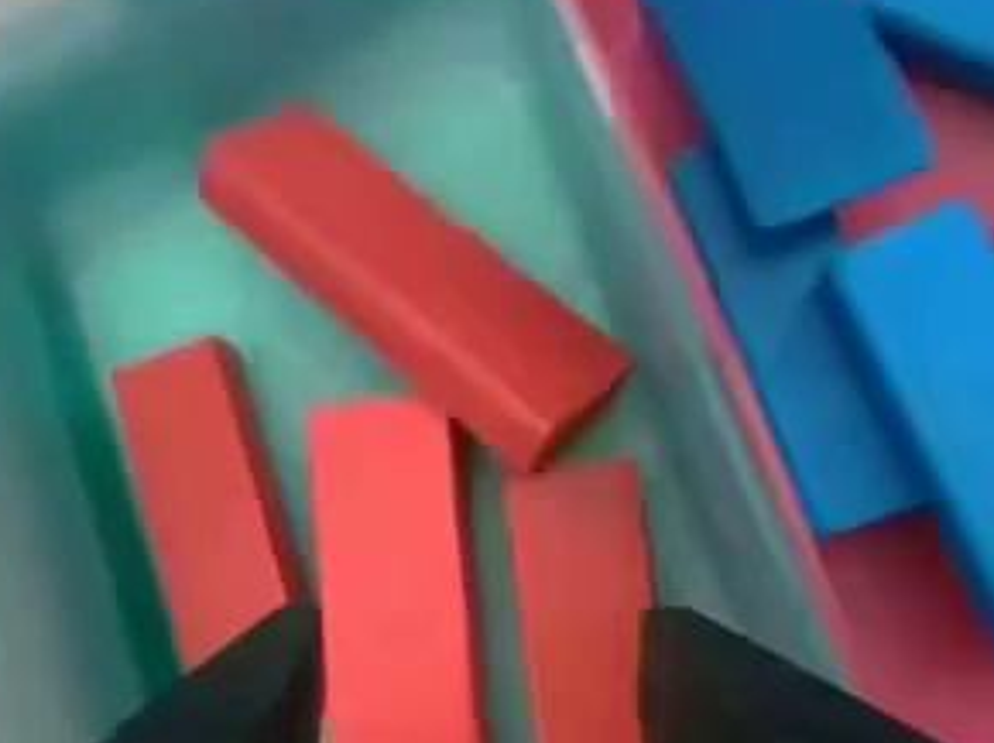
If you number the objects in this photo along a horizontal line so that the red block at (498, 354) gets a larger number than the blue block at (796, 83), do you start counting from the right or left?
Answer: right
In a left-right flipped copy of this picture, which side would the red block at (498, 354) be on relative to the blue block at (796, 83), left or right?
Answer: right
